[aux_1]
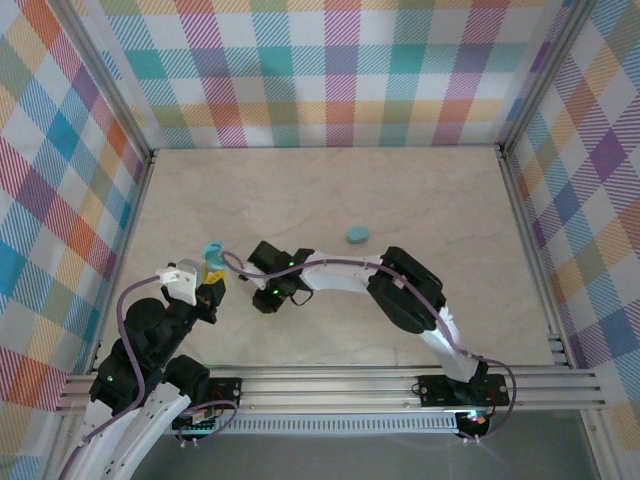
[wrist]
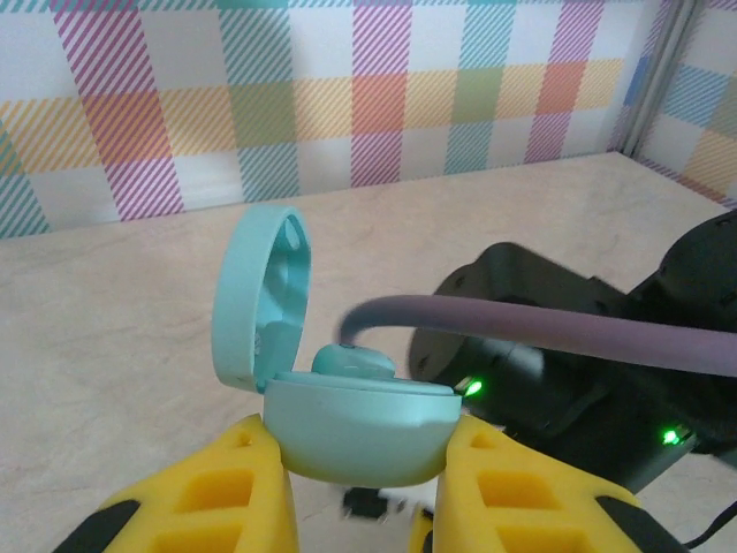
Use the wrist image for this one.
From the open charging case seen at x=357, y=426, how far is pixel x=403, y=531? About 11.6 in.
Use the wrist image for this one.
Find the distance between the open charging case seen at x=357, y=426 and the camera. About 2.8 in.
